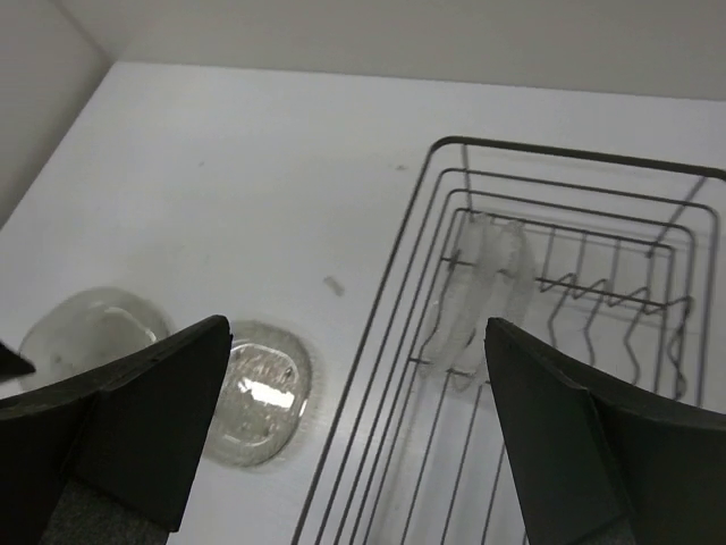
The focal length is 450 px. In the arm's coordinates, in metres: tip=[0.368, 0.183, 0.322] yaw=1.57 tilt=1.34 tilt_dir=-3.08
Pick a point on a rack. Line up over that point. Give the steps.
Rack: at (624, 232)
Spot straight below the gripper: (442, 432)
Gap right in the image ≈ 0.195 m
Gap up in the image ≈ 0.186 m
Image right, in the arm's axes = (cos(yaw), sin(yaw)) = (cos(1.57), sin(1.57)) = (0.001, 1.000)
Image up, in the arm's axes = (-sin(yaw), cos(yaw)) = (-1.000, 0.001)
Move = gap right × image right + gap up × image up = 0.195 × (0.001, 1.000) + 0.186 × (-1.000, 0.001) = (-0.186, 0.195) m
Goal = tip + move = (0.368, 0.183) + (-0.186, 0.195) = (0.182, 0.378) m
Length of the move = √((-0.186)² + 0.195²) = 0.269 m
Lined up before the move (within 0.02 m)? 0.269 ≥ 0.02, so no
